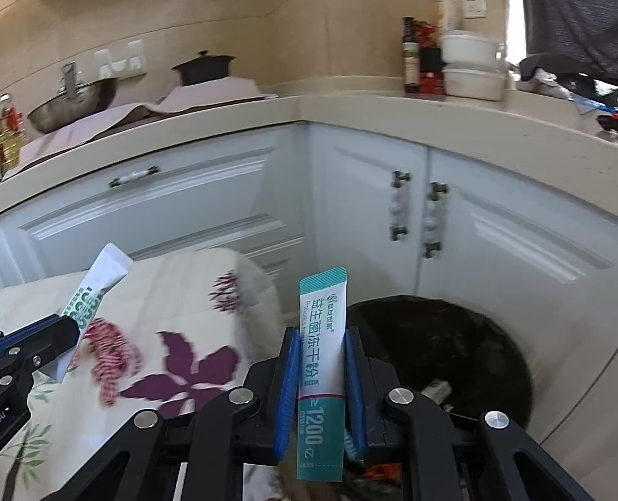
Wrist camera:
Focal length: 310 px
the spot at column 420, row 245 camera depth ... 19 inches
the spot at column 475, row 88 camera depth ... 26 inches
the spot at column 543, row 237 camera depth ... 11 inches
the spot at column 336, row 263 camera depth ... 32 inches
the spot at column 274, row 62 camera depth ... 41 inches
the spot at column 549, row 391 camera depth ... 11 inches
